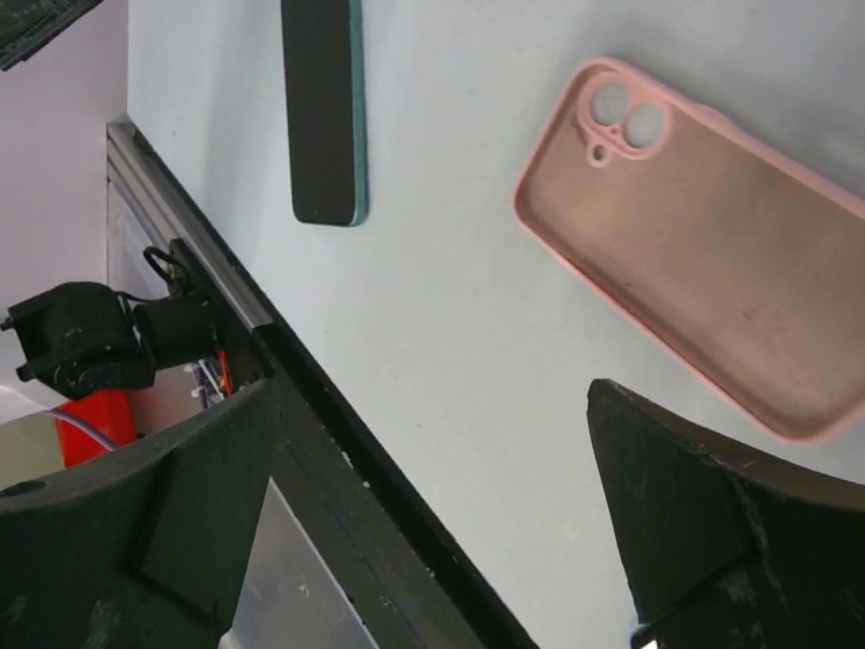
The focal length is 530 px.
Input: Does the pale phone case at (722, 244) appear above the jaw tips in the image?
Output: yes
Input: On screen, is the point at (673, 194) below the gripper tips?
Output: no
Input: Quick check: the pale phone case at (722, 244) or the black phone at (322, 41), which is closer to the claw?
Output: the pale phone case
